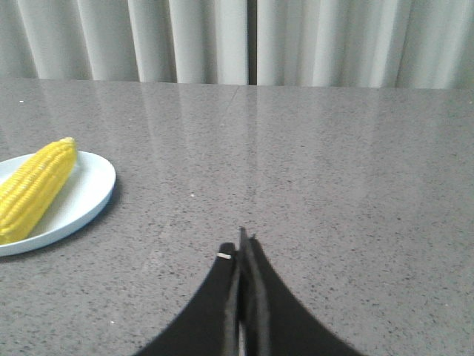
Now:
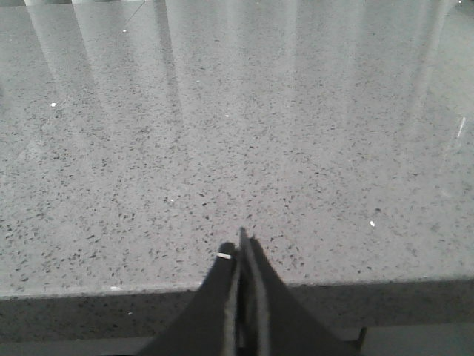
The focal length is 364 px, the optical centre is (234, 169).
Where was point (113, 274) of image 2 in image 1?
out of view
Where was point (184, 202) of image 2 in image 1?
hidden
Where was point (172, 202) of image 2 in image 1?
hidden
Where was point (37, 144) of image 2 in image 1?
[157, 254]
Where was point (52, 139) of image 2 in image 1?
[168, 251]
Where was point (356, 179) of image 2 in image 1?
[424, 348]
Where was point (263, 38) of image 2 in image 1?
[345, 148]
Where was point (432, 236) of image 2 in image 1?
out of view
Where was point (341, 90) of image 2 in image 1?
[418, 231]
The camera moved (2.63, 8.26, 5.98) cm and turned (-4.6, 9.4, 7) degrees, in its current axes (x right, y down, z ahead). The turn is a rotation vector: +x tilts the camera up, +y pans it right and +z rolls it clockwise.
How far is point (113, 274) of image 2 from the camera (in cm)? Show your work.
Same point in image 1: out of view, so can't triangulate
Estimated depth ≈ 17.3 cm
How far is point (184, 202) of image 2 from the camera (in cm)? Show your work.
Same point in image 1: hidden, so can't triangulate
Estimated depth ≈ 21.2 cm
